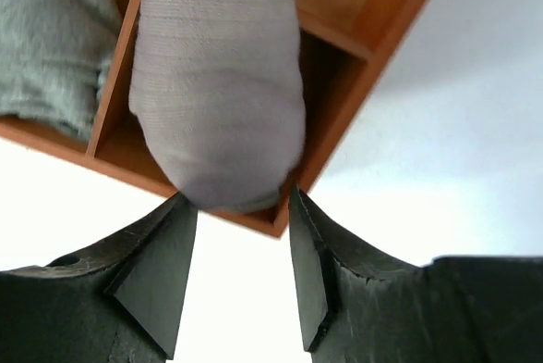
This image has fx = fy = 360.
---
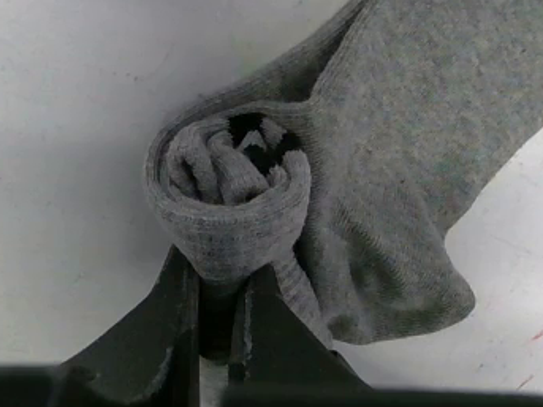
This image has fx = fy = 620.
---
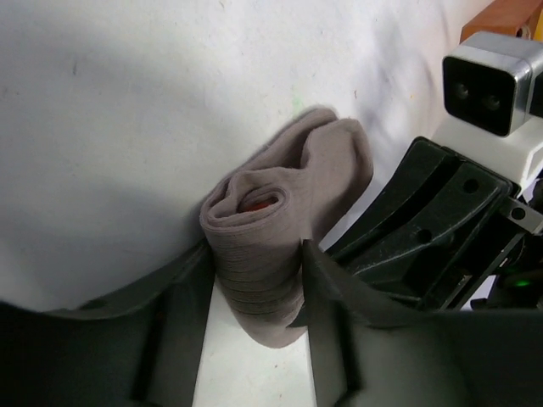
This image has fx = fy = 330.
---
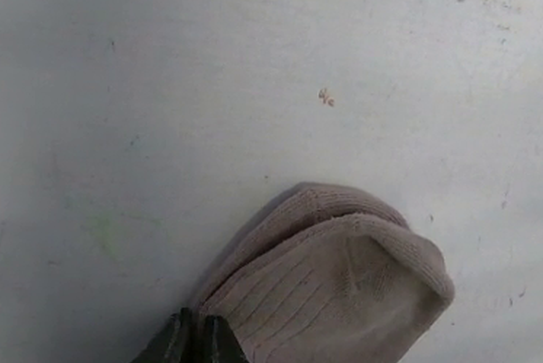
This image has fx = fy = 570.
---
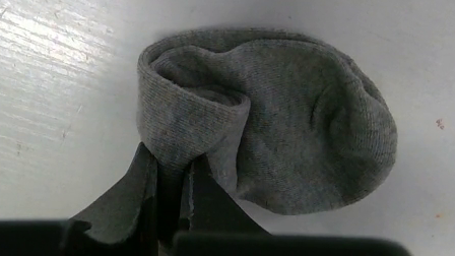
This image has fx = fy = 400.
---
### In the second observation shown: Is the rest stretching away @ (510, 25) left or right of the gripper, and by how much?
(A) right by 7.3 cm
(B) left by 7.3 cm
(A) right by 7.3 cm

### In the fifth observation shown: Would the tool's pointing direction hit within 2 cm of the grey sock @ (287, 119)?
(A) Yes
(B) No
(B) No

